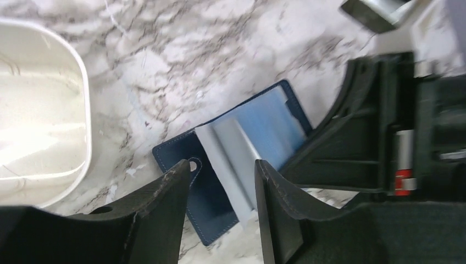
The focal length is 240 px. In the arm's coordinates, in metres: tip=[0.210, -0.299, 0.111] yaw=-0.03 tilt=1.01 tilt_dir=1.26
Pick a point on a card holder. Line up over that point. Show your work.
Card holder: at (211, 214)
Spot straight below the gripper: (187, 160)
Error right in the image ≈ 0.019 m
Error up in the image ≈ -0.050 m
Image right, in the arm's axes = (cos(yaw), sin(yaw)) = (cos(-0.03), sin(-0.03)) = (1.000, -0.030)
Image up, in the arm's axes = (-sin(yaw), cos(yaw)) = (0.030, 1.000)
Move = error right × image right + error up × image up = 0.019 × (1.000, -0.030) + (-0.050) × (0.030, 1.000) = (0.017, -0.051) m
Target = tip + move = (0.210, -0.299) + (0.017, -0.051) = (0.227, -0.350) m
Distance to move = √(0.017² + (-0.051)²) = 0.054 m
Lined up to begin with (within 0.02 m)? 0.054 ≥ 0.02, so no
